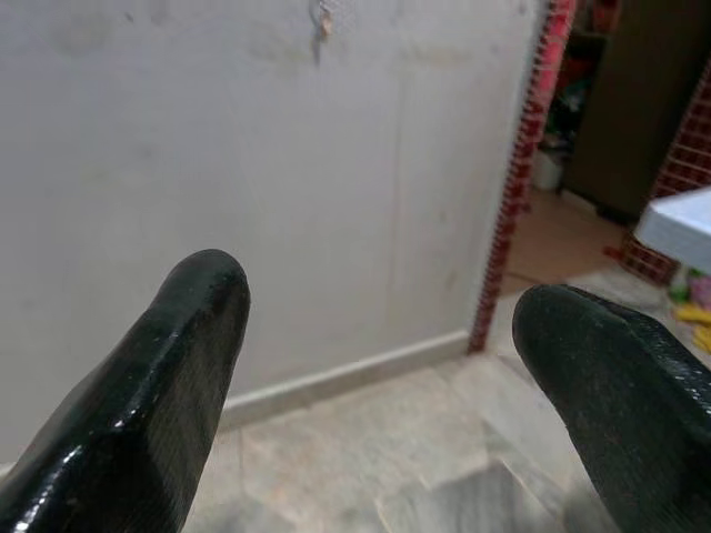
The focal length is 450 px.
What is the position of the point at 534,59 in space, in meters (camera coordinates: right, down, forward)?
(0.362, -0.423, 0.927)

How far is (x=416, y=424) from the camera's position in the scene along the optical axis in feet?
3.66

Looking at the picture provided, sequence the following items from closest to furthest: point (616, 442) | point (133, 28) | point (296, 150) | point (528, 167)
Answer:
point (616, 442) < point (133, 28) < point (296, 150) < point (528, 167)

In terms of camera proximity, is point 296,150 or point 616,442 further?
point 296,150

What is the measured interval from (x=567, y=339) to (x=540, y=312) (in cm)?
1.1

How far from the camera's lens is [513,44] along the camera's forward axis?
2.990 feet

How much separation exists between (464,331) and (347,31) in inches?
33.61

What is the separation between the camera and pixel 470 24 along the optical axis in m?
0.85

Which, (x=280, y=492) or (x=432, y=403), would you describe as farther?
(x=432, y=403)

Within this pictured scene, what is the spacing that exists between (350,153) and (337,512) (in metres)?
0.73

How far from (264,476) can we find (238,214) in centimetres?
57.6

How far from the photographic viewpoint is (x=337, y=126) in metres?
0.84

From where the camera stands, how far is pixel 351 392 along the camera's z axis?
1.20 metres

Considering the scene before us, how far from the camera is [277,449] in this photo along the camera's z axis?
3.409ft

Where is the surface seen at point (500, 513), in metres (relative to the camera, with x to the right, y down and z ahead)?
(0.294, 0.523, 0.935)

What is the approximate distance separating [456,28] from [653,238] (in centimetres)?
56.3

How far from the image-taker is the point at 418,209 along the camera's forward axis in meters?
1.00

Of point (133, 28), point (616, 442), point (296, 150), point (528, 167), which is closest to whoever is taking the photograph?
point (616, 442)

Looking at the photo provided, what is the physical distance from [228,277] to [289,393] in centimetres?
106.4

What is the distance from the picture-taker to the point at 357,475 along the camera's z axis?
0.99 m

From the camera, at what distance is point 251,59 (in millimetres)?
730

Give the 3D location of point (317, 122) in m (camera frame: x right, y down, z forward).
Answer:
(-0.078, -0.258, 0.821)

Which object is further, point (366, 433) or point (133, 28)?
point (366, 433)
